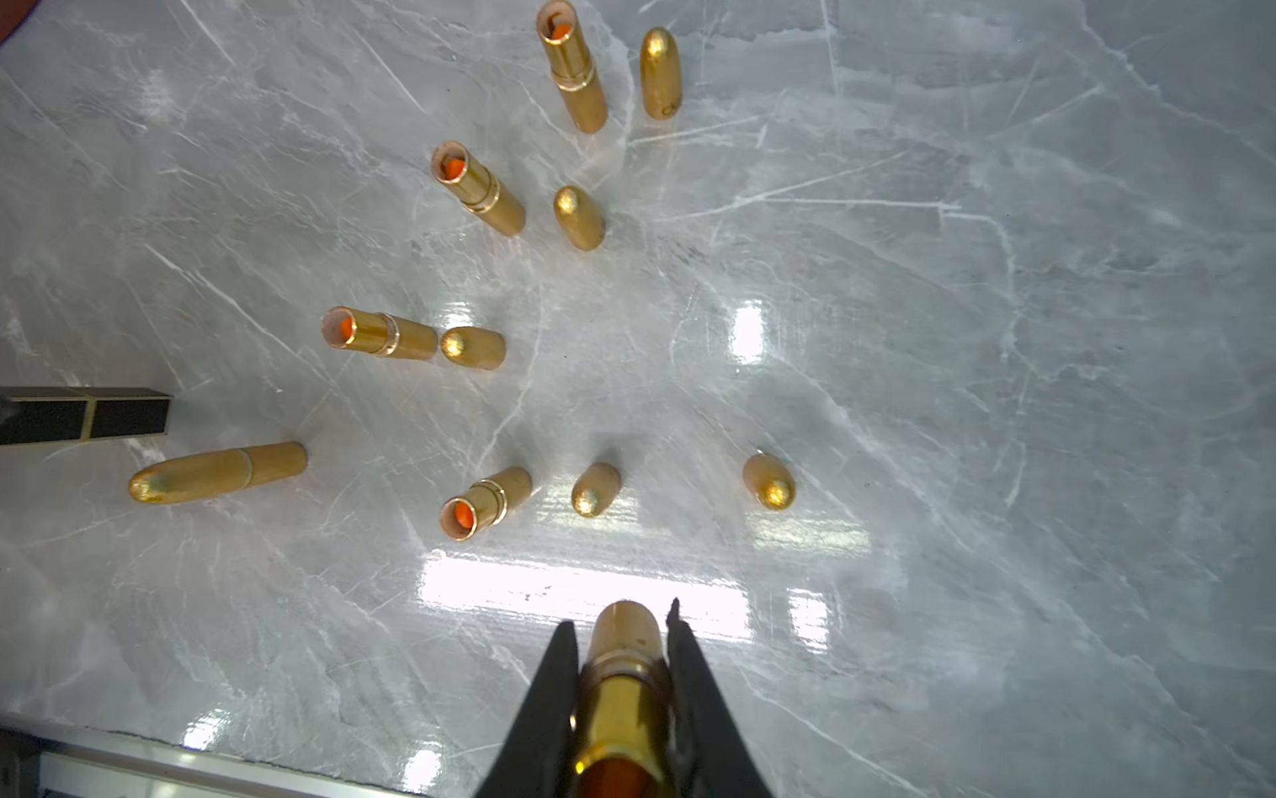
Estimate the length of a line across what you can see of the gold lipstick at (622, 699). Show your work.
Physical size ~ 1.6 cm
Edge pixels: (578, 699), (671, 699)
Size in pixels = 671 - 578 = 93 px
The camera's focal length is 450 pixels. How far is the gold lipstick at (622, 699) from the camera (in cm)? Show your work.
Distance = focal length * physical size / size in pixels = 450 * 1.6 / 93 = 7.7 cm
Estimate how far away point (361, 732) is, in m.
0.25
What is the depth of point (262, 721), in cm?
25.8
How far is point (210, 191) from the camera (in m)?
0.27
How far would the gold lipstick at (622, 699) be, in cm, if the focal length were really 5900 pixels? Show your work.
Distance = focal length * physical size / size in pixels = 5900 * 1.6 / 93 = 101.5 cm
